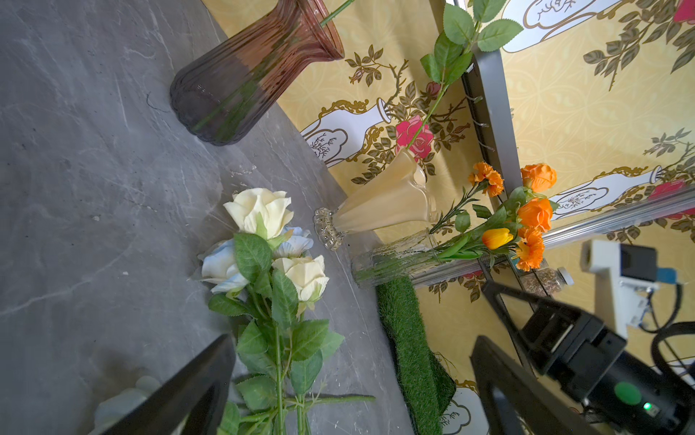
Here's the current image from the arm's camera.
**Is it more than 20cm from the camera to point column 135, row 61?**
yes

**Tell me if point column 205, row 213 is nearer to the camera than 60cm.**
yes

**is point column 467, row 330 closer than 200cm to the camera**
yes

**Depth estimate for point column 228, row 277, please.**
25.0cm

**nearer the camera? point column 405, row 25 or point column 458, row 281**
point column 405, row 25

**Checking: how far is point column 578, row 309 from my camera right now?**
20.6cm

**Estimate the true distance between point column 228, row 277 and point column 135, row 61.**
27.2cm

